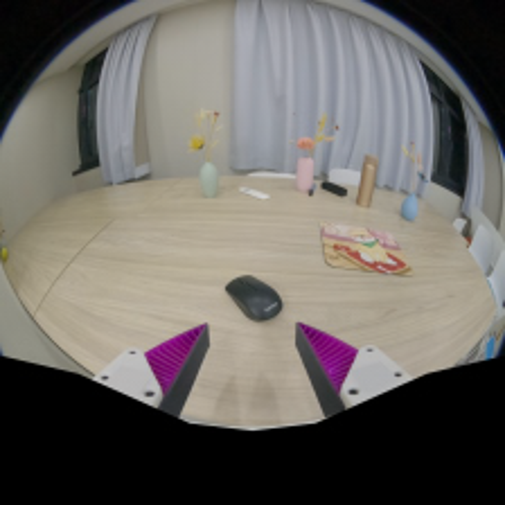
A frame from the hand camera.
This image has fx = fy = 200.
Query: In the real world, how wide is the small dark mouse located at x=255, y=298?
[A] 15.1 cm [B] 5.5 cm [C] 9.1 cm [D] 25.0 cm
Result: B
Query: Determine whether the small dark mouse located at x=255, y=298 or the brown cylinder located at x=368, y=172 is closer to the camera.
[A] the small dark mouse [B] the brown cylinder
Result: A
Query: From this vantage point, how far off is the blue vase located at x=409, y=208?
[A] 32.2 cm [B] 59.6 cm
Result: B
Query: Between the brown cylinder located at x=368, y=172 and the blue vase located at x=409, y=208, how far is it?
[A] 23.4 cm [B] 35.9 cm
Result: A
